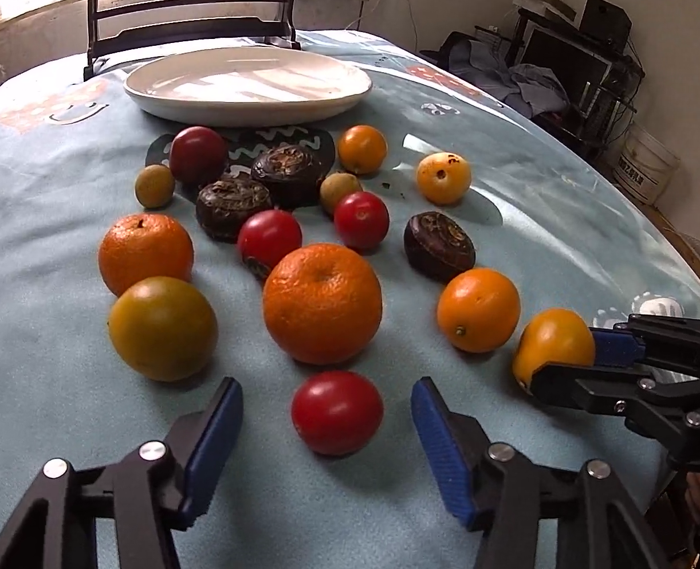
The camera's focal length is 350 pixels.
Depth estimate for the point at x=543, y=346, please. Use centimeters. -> 12.8
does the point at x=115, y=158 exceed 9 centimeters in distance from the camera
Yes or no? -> yes
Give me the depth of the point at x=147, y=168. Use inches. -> 6.9
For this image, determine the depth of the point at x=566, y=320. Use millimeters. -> 131
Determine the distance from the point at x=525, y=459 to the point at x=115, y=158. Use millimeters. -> 296
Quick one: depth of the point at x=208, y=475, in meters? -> 0.074
